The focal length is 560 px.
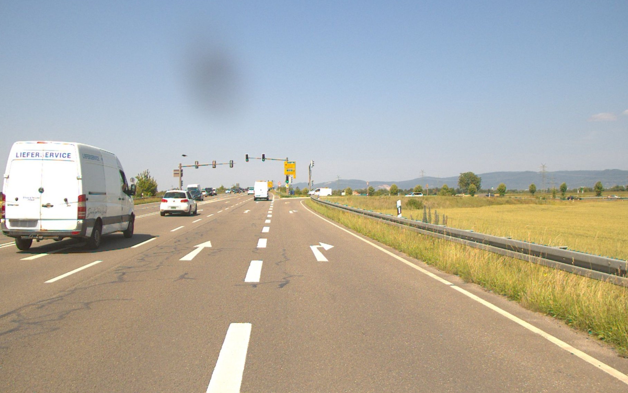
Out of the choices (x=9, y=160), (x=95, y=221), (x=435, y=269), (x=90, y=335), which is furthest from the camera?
(x=95, y=221)

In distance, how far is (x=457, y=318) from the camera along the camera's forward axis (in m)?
6.98

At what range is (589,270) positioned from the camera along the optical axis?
7.15 meters

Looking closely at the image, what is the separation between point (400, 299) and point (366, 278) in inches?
75.7

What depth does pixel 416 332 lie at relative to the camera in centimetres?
632

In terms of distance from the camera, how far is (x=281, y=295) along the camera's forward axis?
27.9 feet

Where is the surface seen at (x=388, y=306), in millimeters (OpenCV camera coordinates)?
(1015, 1429, 7623)

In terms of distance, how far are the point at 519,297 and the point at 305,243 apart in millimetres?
9264

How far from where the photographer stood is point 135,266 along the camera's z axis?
11473 millimetres

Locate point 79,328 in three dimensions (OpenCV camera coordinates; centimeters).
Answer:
(-262, 140, 624)

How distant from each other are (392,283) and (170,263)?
4996 mm

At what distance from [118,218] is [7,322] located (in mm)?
9880

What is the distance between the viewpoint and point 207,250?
1455 cm

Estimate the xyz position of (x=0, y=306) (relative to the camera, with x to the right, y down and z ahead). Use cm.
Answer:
(-419, 140, 747)

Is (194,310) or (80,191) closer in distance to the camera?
(194,310)

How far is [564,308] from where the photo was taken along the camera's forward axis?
6.97 m

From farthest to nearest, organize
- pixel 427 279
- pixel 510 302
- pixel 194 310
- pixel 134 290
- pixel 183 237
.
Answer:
pixel 183 237
pixel 427 279
pixel 134 290
pixel 510 302
pixel 194 310

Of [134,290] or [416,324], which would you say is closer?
[416,324]

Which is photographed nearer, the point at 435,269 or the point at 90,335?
the point at 90,335

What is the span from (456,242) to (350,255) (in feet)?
11.4

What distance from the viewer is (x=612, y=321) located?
598 cm

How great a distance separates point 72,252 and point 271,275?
634 centimetres

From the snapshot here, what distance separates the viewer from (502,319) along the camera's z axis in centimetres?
693
